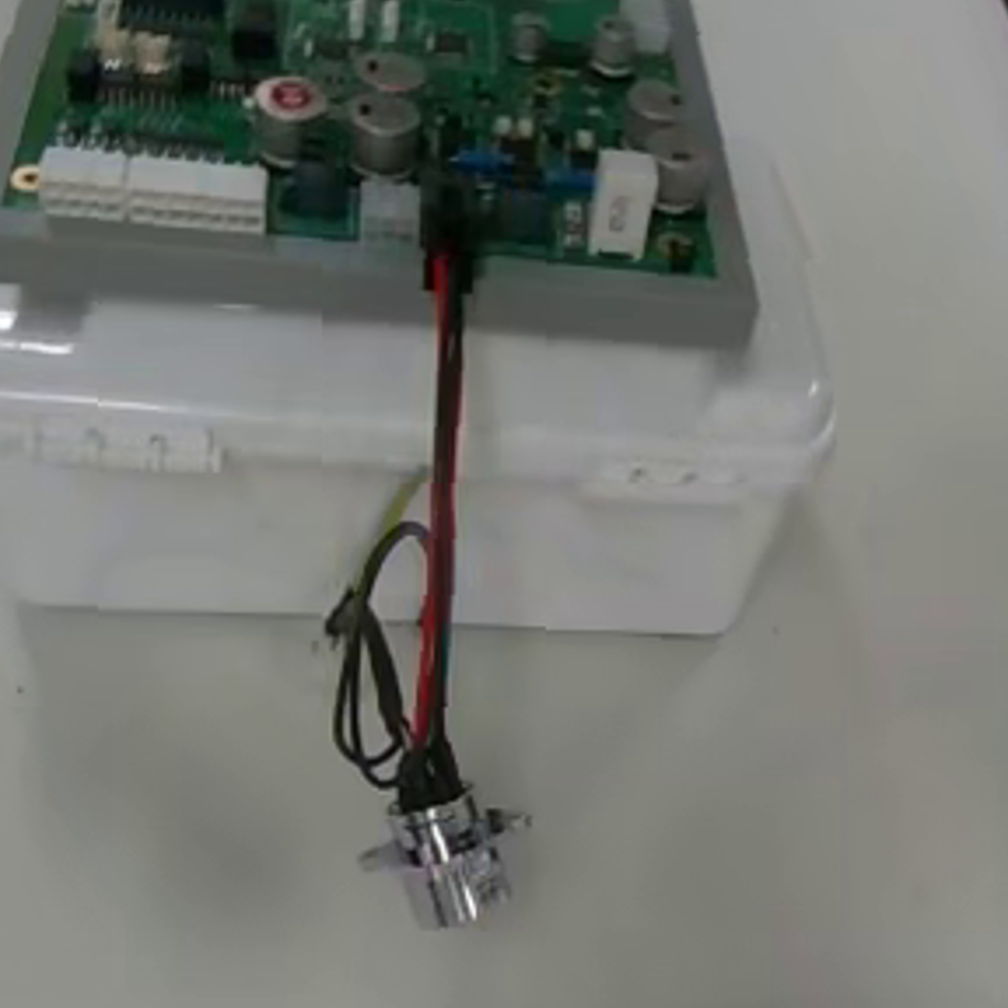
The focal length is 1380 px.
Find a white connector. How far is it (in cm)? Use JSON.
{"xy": [64, 183], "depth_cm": 31.7}
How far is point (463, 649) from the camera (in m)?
0.459
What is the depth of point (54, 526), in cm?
39.2
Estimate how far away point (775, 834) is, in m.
0.444
